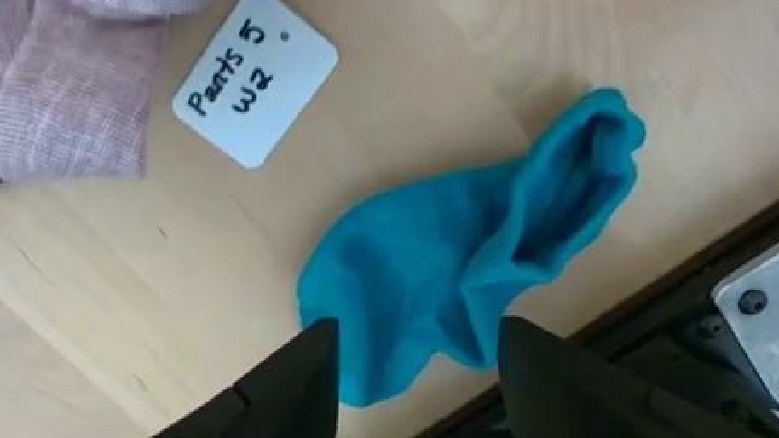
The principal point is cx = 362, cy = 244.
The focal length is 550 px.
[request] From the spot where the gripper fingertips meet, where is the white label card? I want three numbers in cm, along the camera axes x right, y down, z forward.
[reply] (-4.3, -7.7, 6.9)
